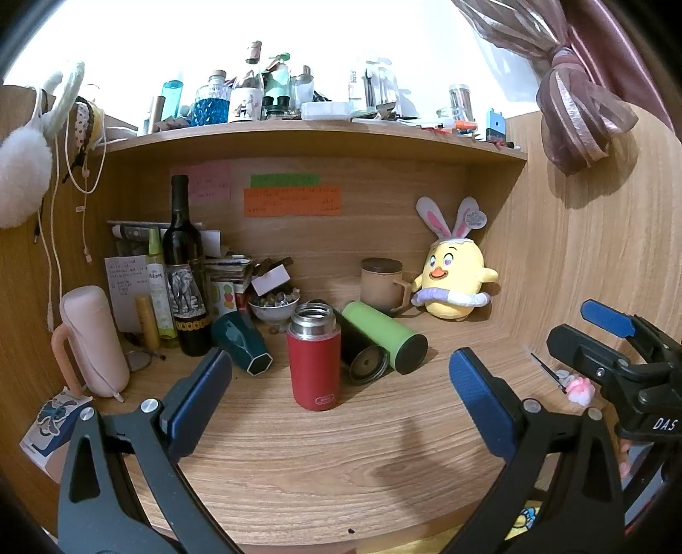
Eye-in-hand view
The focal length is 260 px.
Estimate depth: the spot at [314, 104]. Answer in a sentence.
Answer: It's about 27.9 cm away.
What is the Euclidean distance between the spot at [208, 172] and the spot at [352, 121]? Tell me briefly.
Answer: Best guess: 34.6 cm.
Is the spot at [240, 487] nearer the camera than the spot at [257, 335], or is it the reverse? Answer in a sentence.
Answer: The spot at [240, 487] is nearer the lens.
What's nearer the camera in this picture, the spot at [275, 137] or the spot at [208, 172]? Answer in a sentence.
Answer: The spot at [275, 137] is nearer.
